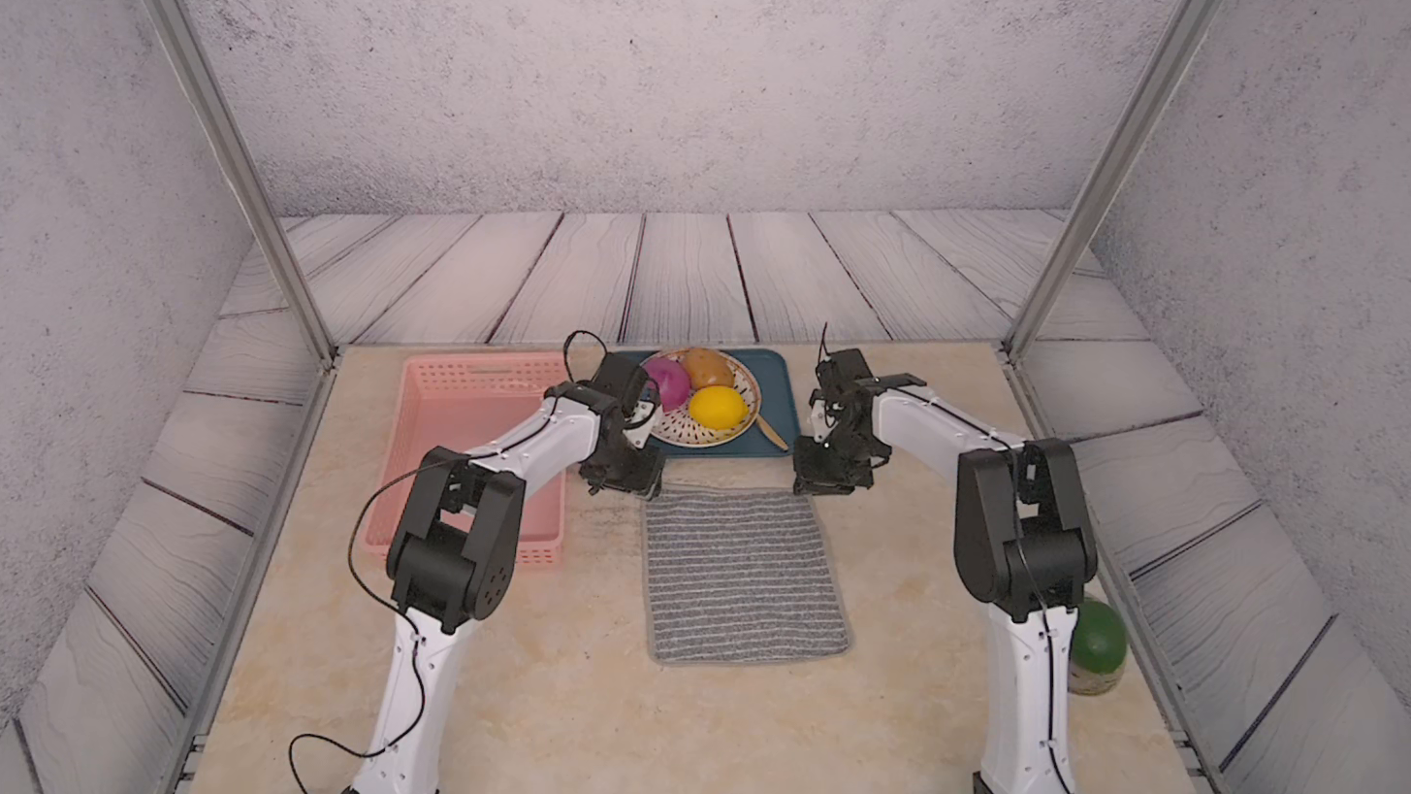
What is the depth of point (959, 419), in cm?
69.5
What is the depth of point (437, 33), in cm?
89.4
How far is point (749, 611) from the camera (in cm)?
92.6
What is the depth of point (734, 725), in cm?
84.4
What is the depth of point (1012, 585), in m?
0.588
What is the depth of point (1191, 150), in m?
0.888
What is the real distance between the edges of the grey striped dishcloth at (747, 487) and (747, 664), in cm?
24.5
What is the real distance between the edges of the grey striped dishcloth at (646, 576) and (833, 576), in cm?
24.5
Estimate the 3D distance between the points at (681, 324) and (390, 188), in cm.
50.2
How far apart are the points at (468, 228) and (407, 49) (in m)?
0.265
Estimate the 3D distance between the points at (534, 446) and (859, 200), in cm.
66.2
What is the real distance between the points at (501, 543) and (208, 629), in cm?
58.5
